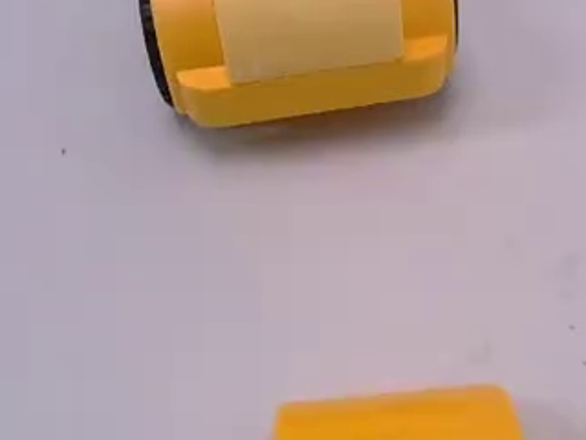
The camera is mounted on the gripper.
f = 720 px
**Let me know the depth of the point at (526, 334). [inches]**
Its depth is about 4.6 inches.

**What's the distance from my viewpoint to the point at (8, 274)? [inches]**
It's 5.4 inches away.

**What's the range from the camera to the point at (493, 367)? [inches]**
Approximately 4.5 inches.

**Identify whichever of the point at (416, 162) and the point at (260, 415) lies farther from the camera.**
The point at (416, 162) is the farther one.

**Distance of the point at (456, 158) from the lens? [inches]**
About 5.6 inches.

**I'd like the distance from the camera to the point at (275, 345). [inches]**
It's 4.8 inches away.

